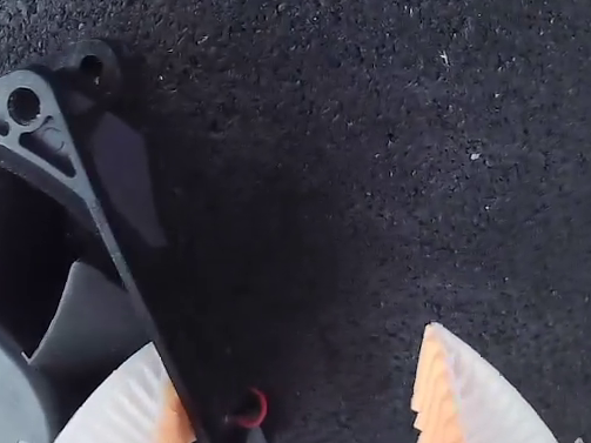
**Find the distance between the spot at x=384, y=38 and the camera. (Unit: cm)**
10.0 centimetres

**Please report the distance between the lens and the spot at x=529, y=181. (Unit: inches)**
4.3 inches

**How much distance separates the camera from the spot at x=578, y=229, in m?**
0.113 metres

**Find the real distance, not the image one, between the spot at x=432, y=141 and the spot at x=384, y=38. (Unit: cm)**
2.0 centimetres

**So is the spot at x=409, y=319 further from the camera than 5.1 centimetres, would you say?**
yep

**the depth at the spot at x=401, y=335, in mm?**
122 millimetres

